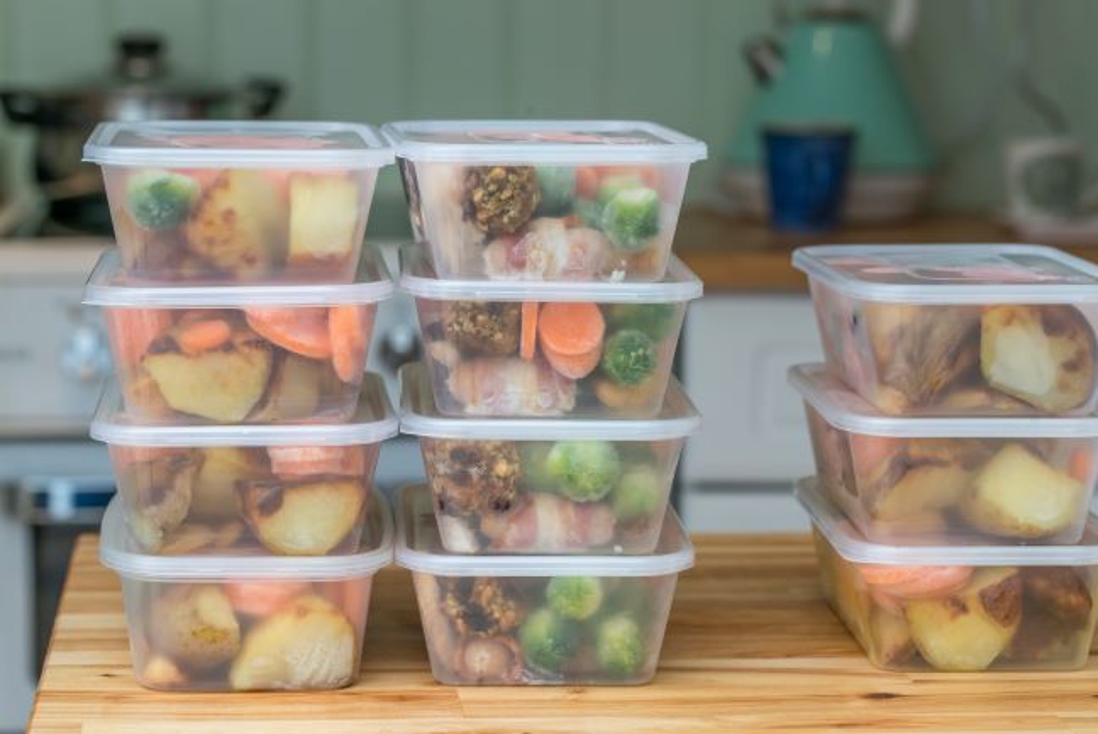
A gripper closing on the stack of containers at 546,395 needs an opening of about 0.12 m.
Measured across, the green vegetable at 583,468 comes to 0.03 m.
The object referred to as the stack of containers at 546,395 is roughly 0.24 m long.
